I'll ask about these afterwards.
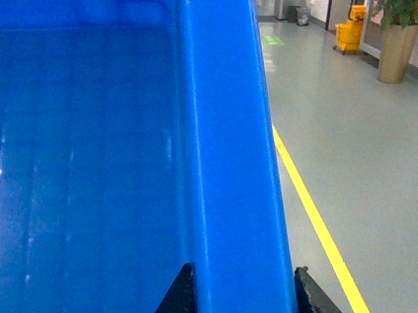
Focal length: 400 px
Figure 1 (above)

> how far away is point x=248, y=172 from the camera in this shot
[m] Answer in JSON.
{"result_m": 0.078}
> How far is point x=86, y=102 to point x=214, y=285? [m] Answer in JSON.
{"result_m": 0.208}
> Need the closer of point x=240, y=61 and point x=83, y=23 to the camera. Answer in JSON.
{"result": "point x=240, y=61"}
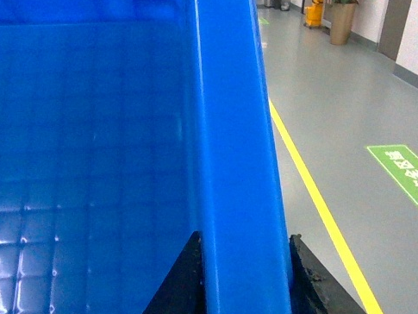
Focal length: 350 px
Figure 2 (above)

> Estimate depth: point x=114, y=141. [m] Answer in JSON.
{"result_m": 0.240}
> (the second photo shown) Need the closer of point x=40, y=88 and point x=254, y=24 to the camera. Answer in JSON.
{"result": "point x=254, y=24"}
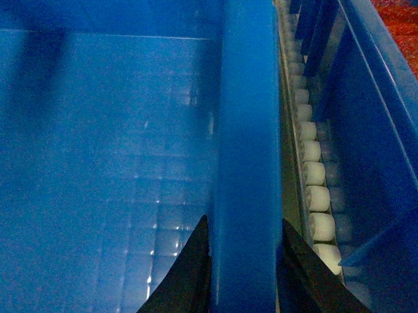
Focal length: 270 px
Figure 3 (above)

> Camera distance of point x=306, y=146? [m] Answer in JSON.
{"result_m": 0.343}
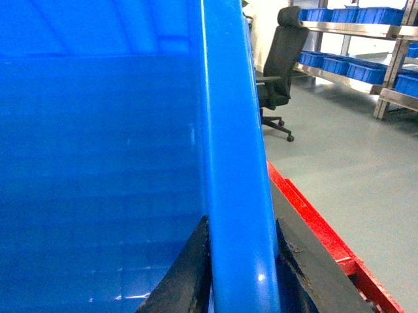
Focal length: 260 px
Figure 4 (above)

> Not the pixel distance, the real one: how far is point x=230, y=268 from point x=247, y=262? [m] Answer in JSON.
{"result_m": 0.005}
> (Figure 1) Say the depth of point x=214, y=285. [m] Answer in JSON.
{"result_m": 0.069}
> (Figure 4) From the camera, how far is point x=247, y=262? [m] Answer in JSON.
{"result_m": 0.069}
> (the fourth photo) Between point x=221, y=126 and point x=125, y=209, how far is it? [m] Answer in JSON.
{"result_m": 0.173}
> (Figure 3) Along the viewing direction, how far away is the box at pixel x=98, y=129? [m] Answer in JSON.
{"result_m": 0.251}
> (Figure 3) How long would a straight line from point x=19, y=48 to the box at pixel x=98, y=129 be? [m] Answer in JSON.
{"result_m": 0.130}
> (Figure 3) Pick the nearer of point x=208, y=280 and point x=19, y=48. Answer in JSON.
{"result": "point x=208, y=280"}
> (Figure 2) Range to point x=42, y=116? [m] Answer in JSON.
{"result_m": 0.244}
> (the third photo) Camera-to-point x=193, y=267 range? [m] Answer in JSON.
{"result_m": 0.070}
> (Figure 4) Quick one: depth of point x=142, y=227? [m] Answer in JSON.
{"result_m": 0.218}
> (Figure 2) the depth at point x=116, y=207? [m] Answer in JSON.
{"result_m": 0.225}
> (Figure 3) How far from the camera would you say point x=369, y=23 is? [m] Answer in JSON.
{"result_m": 0.221}
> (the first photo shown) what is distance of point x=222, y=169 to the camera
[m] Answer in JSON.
{"result_m": 0.078}
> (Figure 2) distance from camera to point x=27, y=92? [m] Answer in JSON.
{"result_m": 0.249}
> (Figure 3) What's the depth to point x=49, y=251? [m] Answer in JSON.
{"result_m": 0.216}
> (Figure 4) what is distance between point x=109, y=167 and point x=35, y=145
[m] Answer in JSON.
{"result_m": 0.074}
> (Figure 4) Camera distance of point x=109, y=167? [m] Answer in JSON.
{"result_m": 0.242}
